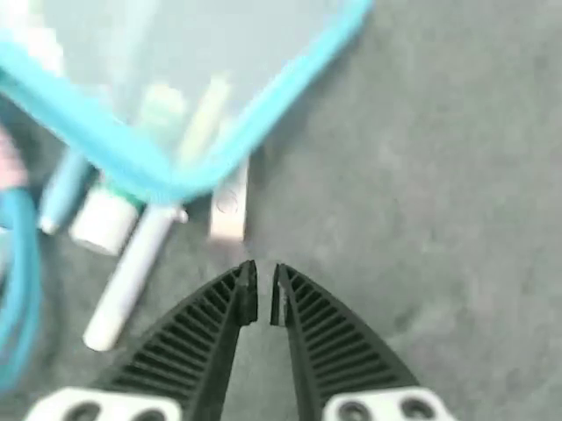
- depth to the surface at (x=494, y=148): 27 cm.
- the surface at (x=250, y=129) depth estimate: 18 cm.
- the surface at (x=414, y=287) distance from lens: 22 cm.
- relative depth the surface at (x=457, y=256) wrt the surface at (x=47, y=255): 6 cm.
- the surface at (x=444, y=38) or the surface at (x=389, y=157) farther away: The surface at (x=444, y=38).
